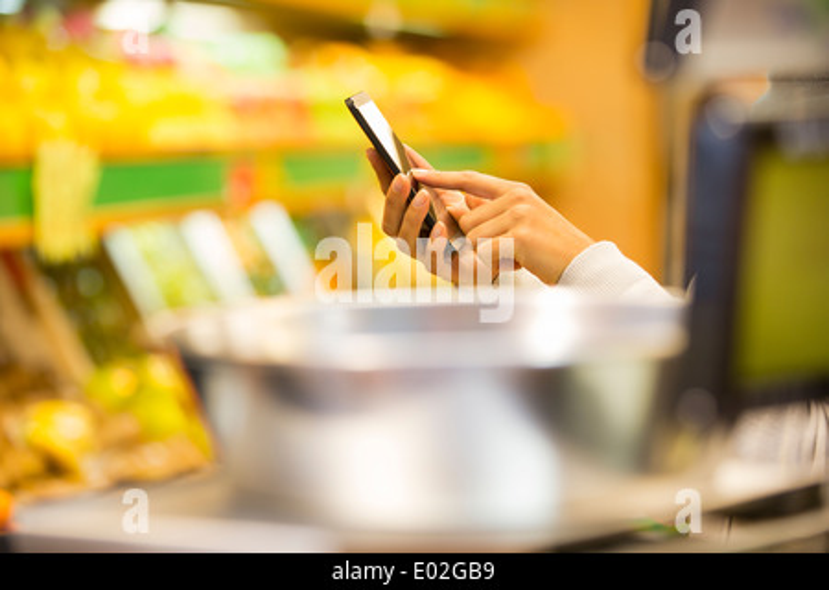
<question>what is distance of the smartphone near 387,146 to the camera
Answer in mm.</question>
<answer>around 1424 mm</answer>
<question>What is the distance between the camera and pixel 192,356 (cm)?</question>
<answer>around 211.1 cm</answer>
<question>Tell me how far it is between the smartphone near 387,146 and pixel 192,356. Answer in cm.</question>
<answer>around 74.1 cm</answer>
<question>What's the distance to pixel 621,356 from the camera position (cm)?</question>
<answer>around 198.6 cm</answer>
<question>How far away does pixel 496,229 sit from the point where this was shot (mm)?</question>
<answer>around 1451 mm</answer>
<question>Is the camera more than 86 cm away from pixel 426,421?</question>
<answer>yes</answer>
